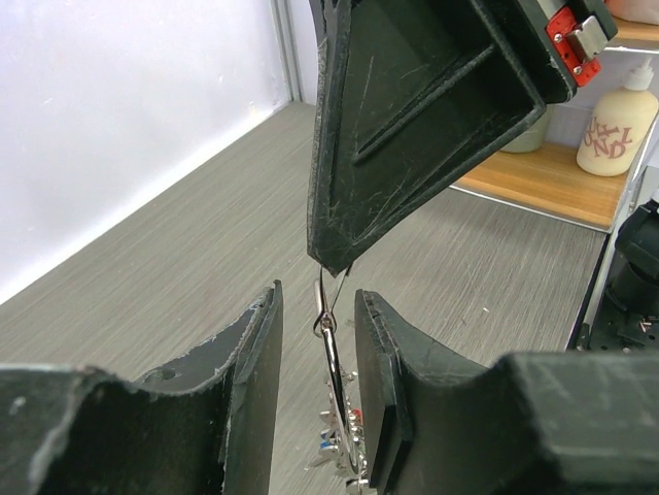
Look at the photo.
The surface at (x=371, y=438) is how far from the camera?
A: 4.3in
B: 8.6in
A: 4.3in
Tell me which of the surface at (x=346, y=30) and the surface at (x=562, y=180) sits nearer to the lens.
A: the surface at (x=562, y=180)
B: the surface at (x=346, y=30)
B: the surface at (x=346, y=30)
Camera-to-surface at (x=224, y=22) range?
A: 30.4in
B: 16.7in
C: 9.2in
A: 30.4in
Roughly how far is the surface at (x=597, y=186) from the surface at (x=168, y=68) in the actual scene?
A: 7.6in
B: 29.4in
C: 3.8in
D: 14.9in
B: 29.4in
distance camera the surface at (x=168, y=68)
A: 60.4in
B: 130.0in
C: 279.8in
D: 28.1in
D: 28.1in
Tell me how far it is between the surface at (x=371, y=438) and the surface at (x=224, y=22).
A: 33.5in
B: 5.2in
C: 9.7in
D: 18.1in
A: 33.5in
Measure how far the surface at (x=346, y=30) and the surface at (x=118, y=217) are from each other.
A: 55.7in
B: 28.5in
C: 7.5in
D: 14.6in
B: 28.5in
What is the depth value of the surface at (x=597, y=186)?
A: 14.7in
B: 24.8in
B: 24.8in
